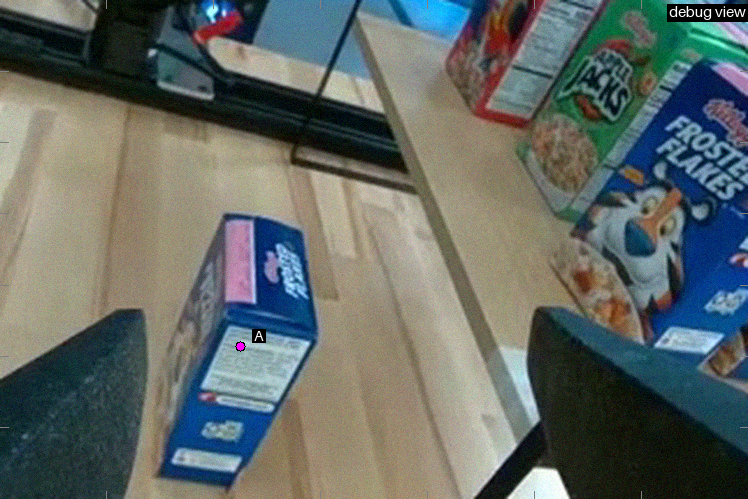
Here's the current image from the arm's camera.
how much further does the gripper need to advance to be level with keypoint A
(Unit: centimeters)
19
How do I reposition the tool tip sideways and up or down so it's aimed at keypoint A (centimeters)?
left: 3, down: 11
